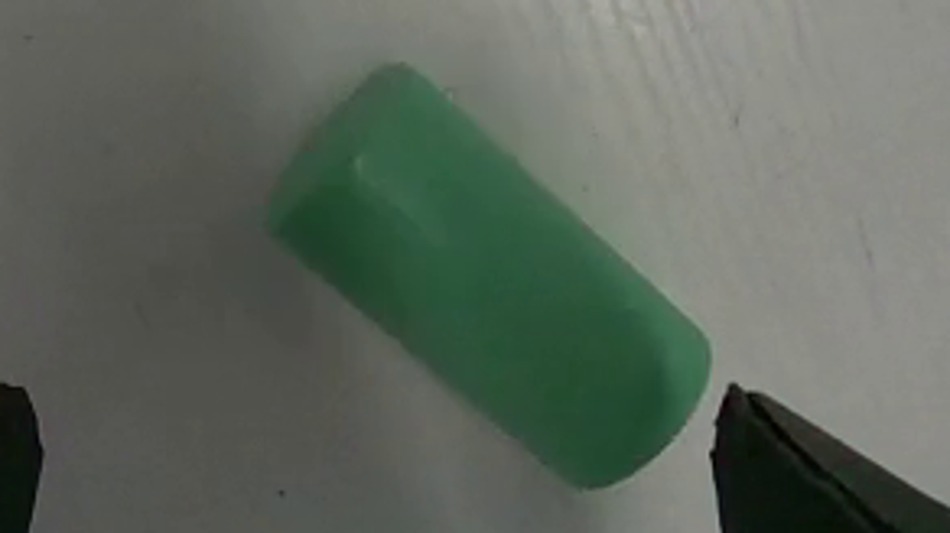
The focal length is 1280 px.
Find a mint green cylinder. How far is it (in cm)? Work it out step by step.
Location: (408, 209)
Opposite edges: (423, 362), (564, 208)
Span in pixels = √((564 - 423)² + (362 - 208)²) = 209 px
Physical span ≈ 2.8 cm
Depth = focal length × physical span / span in pixels = 1280 × 2.8 / 209 = 17.1 cm
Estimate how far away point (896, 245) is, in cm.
19.7
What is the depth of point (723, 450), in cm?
14.8
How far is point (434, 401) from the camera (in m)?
0.199
